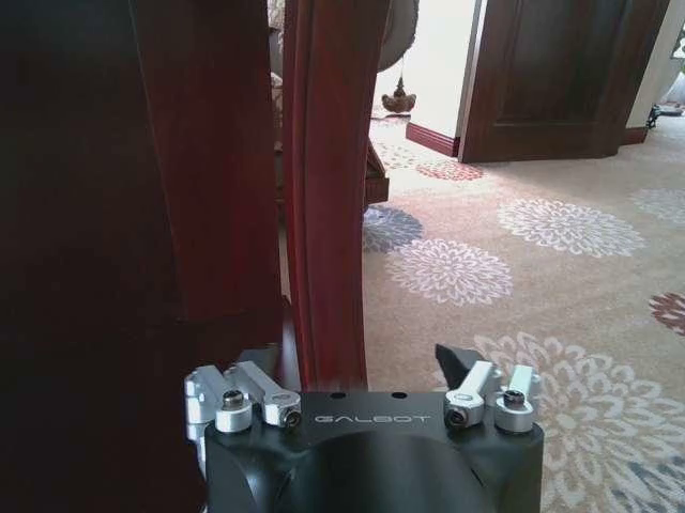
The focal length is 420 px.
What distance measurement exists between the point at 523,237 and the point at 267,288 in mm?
831

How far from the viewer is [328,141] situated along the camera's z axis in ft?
1.116

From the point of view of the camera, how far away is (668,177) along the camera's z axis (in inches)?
70.35

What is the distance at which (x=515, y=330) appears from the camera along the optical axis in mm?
864

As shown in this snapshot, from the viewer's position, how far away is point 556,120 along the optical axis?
1877 mm

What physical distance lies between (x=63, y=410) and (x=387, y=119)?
2487 millimetres

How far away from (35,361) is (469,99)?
68.78 inches

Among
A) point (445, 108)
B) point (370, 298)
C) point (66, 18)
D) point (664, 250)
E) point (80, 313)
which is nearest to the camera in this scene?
point (66, 18)

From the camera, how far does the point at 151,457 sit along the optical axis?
21.07 inches

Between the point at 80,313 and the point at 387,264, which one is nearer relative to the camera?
the point at 80,313

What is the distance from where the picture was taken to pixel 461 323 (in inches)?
34.74

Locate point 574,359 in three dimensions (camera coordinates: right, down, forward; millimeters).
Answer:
(448, 191, 789)

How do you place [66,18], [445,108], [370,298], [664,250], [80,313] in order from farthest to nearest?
[445,108] → [664,250] → [370,298] → [80,313] → [66,18]

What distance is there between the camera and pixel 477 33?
1.677 metres

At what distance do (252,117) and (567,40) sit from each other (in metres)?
1.670

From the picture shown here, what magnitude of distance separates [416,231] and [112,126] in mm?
889

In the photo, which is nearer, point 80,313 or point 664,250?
point 80,313

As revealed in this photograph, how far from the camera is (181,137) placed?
0.629 m

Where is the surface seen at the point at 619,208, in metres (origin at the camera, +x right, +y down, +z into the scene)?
(0.987, -0.178, 1.458)

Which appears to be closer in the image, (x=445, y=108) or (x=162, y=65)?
(x=162, y=65)

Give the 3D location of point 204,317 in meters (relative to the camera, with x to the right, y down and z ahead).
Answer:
(-0.248, 0.109, 0.775)

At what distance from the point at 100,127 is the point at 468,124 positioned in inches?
61.88

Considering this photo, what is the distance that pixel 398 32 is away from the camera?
1031mm
